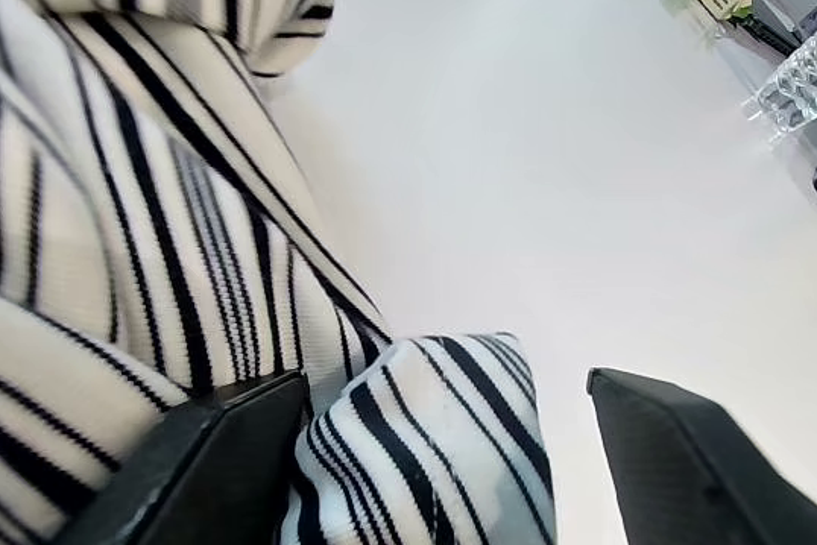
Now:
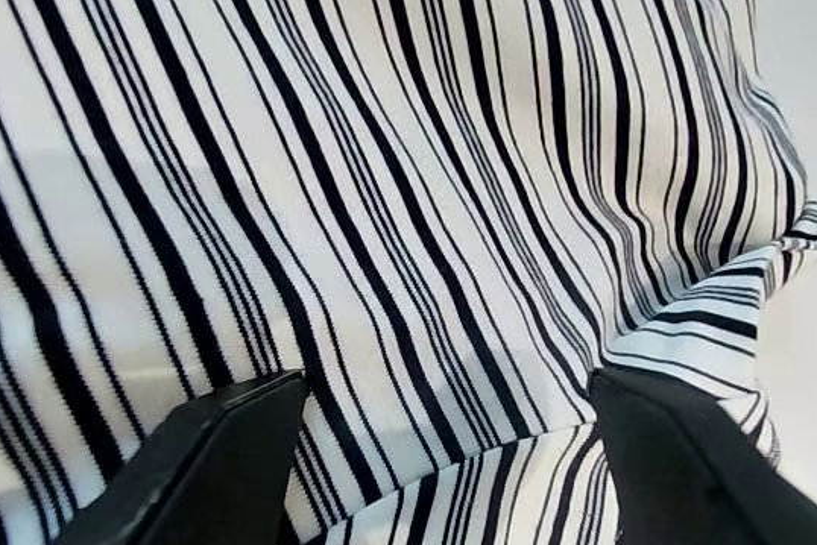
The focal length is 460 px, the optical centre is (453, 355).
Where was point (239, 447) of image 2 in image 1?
on the gripper
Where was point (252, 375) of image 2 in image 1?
moved
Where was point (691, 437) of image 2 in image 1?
on the gripper
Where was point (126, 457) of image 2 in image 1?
on the gripper
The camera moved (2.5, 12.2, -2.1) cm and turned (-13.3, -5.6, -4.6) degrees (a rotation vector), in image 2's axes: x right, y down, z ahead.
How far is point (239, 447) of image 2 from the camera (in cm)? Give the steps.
In image 1: it moves with the camera, so can't triangulate
Estimated depth: about 7.1 cm
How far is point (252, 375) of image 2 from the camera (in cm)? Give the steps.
In image 1: it moved, so can't triangulate
Estimated depth: about 9.6 cm
